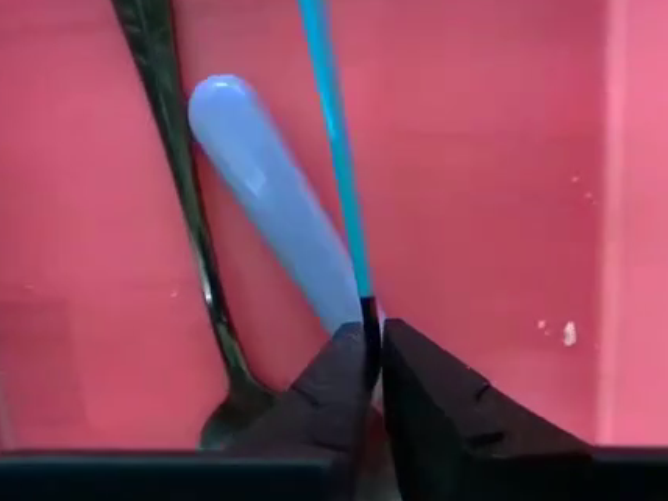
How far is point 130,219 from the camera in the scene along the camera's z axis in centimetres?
12.7

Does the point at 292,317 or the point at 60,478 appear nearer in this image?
the point at 60,478

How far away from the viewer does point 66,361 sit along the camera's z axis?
0.138 metres

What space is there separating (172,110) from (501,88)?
7.5 centimetres

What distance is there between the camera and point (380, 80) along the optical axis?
0.113 meters

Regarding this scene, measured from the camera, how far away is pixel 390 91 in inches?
4.47

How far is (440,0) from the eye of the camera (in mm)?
108

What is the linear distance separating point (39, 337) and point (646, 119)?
0.524 feet

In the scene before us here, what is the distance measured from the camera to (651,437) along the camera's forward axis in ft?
0.407

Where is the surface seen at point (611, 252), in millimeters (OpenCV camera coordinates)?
(63, 0, 116)

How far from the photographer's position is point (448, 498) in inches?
2.50

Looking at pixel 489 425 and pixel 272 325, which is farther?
pixel 272 325

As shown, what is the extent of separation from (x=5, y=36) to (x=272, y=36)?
0.214ft

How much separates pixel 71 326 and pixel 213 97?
0.243 ft

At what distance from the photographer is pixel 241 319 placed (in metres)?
0.129

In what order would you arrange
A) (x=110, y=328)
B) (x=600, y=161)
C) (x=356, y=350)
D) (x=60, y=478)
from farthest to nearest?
(x=110, y=328), (x=600, y=161), (x=356, y=350), (x=60, y=478)

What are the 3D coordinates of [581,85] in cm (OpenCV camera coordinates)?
(5.3, -3.5, 10.9)
